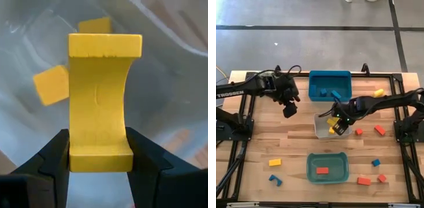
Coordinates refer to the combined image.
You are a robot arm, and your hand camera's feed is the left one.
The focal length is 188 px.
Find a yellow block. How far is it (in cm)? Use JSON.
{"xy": [100, 104], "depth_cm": 9.7}
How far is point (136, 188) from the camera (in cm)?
7.9
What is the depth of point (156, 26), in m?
0.131
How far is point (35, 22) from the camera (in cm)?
19.3
